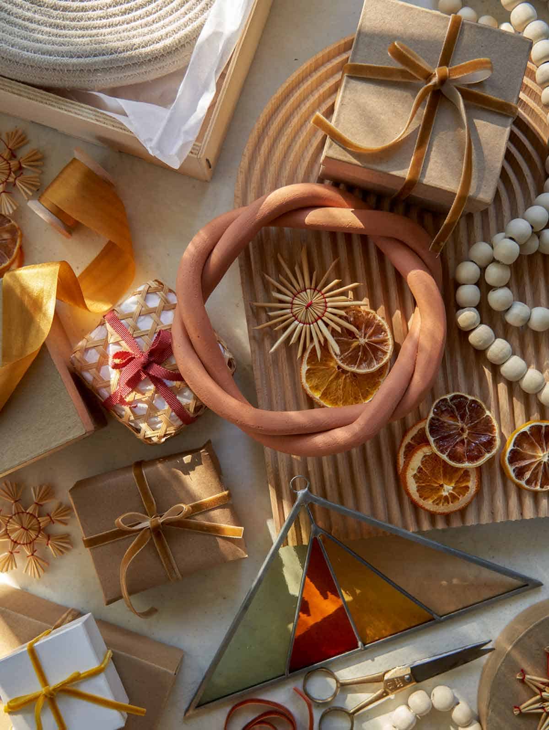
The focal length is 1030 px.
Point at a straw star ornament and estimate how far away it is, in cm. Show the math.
Location: (308, 306)
Opposite edges: (264, 274), (357, 334)
Size in pixels = sqrt((357 - 264)**2 + (334 - 274)**2) = 111 px
True size ~ 8.4 cm
Distance from the camera = focal length * true size / size in pixels = 1030 * 8.4 / 111 = 77.9 cm
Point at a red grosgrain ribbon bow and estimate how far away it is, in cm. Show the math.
Location: (144, 368)
Opposite edges: (106, 314), (182, 422)
Size in pixels = sqrt((182 - 106)**2 + (422 - 314)**2) = 132 px
True size ~ 9.7 cm
Distance from the camera = focal length * true size / size in pixels = 1030 * 9.7 / 132 = 75.7 cm
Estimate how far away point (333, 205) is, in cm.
75.9
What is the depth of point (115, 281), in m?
0.817
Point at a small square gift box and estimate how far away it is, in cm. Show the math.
Location: (156, 522)
Opposite edges: (85, 545), (229, 499)
Size in pixels = sqrt((229 - 85)**2 + (545 - 499)**2) = 151 px
True size ~ 11.6 cm
Distance from the camera = focal length * true size / size in pixels = 1030 * 11.6 / 151 = 79.1 cm
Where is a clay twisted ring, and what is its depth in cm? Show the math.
Location: (315, 218)
Opposite edges: (177, 279), (440, 361)
Size in pixels = sqrt((440 - 177)**2 + (361 - 279)**2) = 275 px
True size ~ 20.0 cm
Distance from the camera = focal length * true size / size in pixels = 1030 * 20.0 / 275 = 74.9 cm
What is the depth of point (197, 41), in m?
0.736
